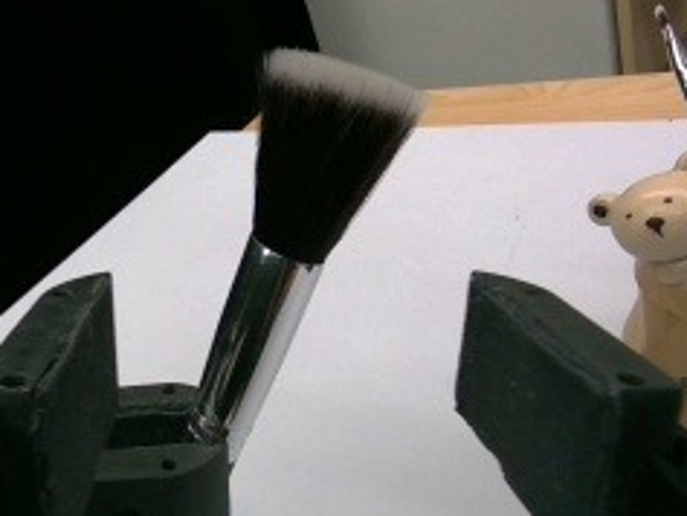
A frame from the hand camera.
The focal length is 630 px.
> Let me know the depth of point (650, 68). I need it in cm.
155.9 centimetres
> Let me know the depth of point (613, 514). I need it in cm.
7.7 centimetres
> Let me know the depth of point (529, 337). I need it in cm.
8.8 centimetres
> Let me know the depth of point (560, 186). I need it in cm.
38.3 centimetres
